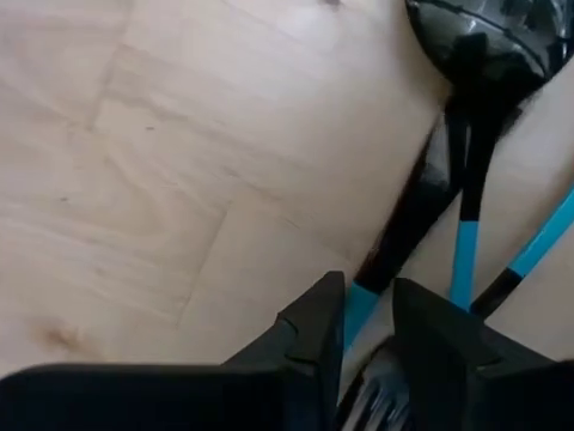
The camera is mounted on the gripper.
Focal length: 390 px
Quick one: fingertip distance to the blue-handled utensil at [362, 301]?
0.009 m

